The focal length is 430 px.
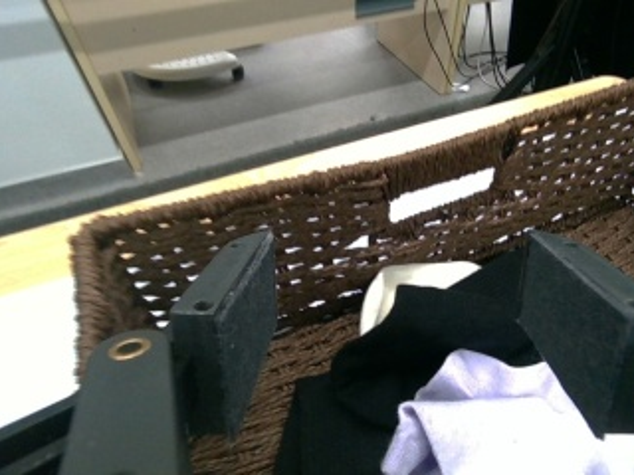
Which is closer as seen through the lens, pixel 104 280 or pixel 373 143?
pixel 104 280

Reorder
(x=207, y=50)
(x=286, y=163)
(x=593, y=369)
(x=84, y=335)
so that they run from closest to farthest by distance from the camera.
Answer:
(x=593, y=369)
(x=84, y=335)
(x=286, y=163)
(x=207, y=50)

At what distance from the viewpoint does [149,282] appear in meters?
0.227

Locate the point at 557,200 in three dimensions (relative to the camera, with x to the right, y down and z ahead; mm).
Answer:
(177, -27, 301)

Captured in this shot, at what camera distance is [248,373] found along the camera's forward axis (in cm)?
8.4

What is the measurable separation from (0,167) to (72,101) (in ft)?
0.994

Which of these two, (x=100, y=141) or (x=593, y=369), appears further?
(x=100, y=141)

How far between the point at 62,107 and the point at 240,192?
1318 mm

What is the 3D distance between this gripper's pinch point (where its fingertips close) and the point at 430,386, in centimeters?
12.8

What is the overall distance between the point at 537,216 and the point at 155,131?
160.4 cm

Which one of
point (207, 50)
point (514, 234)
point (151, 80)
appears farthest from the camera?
point (151, 80)

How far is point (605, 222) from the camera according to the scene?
0.325 meters

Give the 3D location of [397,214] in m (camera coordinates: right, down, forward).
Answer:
(0.051, -0.014, 0.268)

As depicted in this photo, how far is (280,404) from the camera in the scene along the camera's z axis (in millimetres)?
251

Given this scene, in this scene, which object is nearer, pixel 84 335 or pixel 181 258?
pixel 84 335

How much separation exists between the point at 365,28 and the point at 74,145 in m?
1.511

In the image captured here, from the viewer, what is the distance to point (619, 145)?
28.9 centimetres

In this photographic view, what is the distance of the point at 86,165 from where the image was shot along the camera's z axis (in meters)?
1.434

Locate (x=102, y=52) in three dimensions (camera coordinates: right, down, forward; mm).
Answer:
(-592, -514, 1243)

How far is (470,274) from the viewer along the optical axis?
0.894 ft

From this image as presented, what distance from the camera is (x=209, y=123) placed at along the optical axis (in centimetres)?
168.4

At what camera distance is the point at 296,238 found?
240 millimetres

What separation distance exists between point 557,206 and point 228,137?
143.5 centimetres

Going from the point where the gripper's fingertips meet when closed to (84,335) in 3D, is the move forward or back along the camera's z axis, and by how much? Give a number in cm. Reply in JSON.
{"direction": "forward", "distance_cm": 4.4}

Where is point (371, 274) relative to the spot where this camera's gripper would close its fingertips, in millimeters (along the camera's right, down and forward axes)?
(16, 16, 162)

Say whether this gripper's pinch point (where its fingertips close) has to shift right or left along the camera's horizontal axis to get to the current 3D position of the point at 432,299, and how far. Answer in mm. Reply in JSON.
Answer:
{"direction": "right", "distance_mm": 38}

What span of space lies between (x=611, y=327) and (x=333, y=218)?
0.179m
